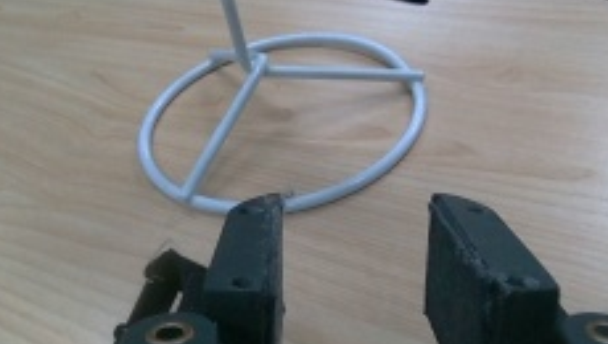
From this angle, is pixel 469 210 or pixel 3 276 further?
pixel 3 276

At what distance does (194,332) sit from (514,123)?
21.2 centimetres

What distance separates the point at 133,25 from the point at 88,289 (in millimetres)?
219

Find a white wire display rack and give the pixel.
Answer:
[257,64]

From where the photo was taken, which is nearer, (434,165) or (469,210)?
(469,210)

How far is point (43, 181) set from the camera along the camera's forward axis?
0.891ft

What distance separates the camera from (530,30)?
0.301 m

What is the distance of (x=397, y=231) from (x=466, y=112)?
0.253 feet

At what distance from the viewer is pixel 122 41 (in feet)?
1.208

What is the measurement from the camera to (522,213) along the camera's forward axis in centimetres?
20.9

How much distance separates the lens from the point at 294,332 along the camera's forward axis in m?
0.187

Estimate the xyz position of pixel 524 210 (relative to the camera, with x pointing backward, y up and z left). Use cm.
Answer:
(-21.0, -1.4, -8.1)

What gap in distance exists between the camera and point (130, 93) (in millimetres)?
317

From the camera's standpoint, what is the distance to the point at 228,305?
0.238ft

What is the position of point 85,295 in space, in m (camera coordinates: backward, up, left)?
(-0.213, -0.046, 0.082)

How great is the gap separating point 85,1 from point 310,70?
0.235m

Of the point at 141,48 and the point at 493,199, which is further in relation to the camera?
the point at 141,48

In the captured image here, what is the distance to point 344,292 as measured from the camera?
0.195 metres
